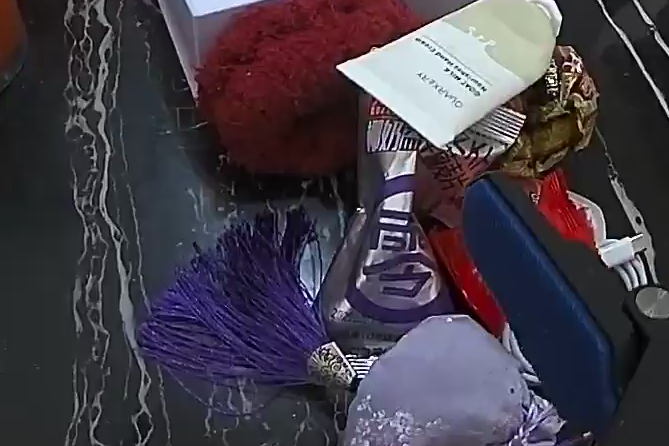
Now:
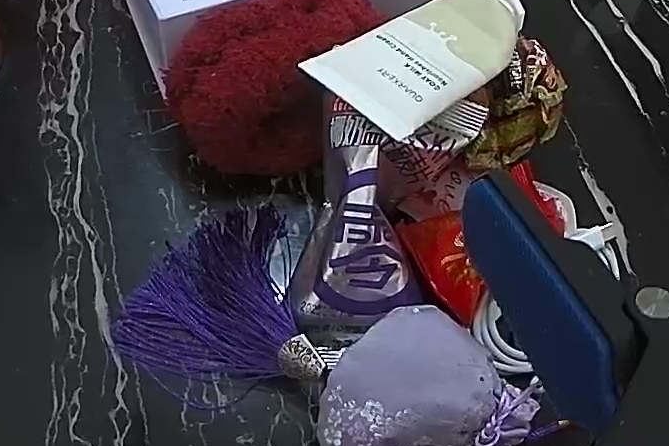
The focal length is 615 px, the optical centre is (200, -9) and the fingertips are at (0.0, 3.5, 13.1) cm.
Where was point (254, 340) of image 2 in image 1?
[282, 346]
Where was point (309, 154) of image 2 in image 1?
[342, 157]
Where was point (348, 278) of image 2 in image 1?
[381, 286]
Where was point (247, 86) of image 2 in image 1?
[283, 86]
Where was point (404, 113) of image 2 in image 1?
[443, 118]
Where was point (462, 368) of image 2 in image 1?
[491, 378]
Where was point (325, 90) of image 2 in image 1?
[362, 93]
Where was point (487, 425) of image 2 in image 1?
[515, 437]
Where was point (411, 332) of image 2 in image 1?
[442, 341]
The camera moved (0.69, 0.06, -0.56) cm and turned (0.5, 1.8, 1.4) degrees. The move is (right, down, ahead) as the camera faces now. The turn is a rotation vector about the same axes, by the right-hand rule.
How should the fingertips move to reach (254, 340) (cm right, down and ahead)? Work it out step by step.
In image 1: (282, 346)
Lens distortion: too large to triangulate
Estimated depth: about 19.6 cm
Right of the camera: about 1.9 cm
Down from the camera: about 12.6 cm
Offset = (right, down, depth) - fingertips = (1.9, 12.6, 19.6) - (0.0, 3.5, 13.1) = (1.9, 9.1, 6.5) cm
Between the fingers? no
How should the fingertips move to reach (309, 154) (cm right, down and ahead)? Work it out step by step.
In image 1: (342, 157)
Lens distortion: too large to triangulate
Estimated depth: about 24.8 cm
Right of the camera: about 4.6 cm
Down from the camera: about 6.8 cm
Offset = (right, down, depth) - fingertips = (4.6, 6.8, 24.8) - (0.0, 3.5, 13.1) = (4.6, 3.3, 11.7) cm
Between the fingers? no
